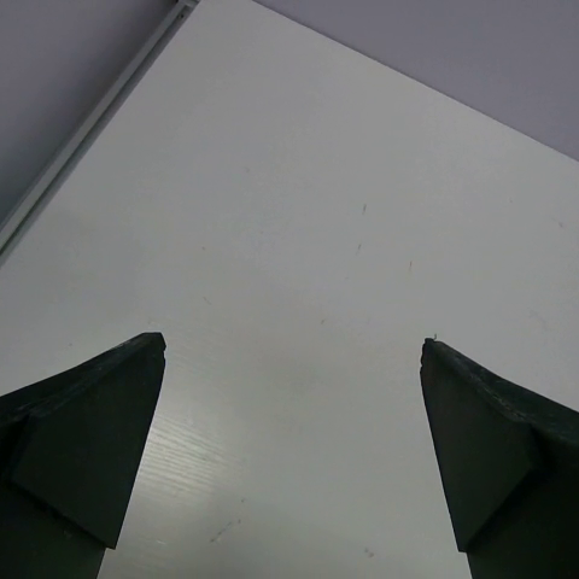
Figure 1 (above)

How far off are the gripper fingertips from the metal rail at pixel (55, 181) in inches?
16.4 inches
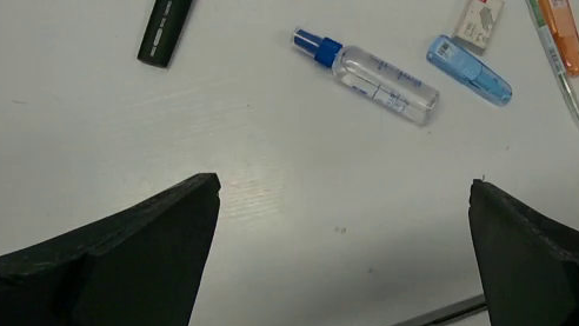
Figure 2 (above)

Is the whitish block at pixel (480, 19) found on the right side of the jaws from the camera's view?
Yes
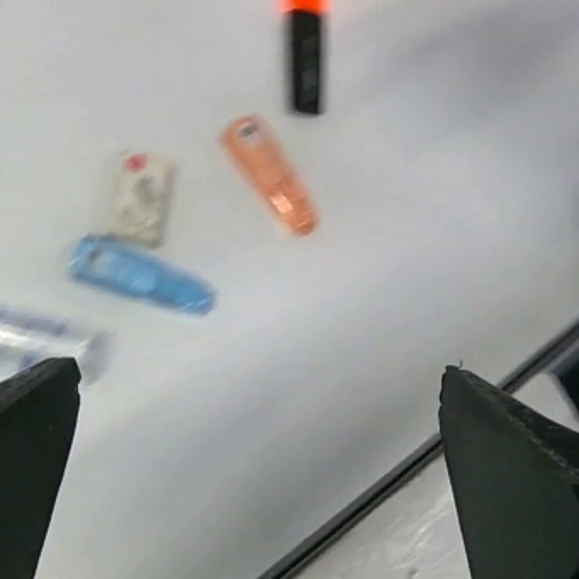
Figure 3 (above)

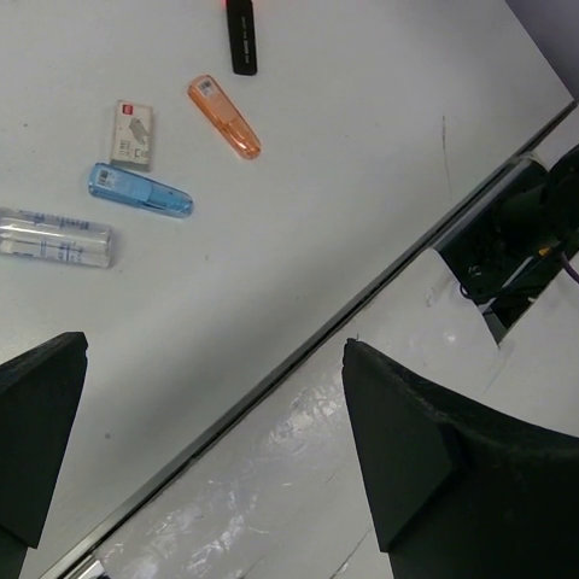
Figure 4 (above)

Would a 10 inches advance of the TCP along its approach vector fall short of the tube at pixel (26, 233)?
No
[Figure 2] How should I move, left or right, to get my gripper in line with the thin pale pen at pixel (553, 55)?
Right
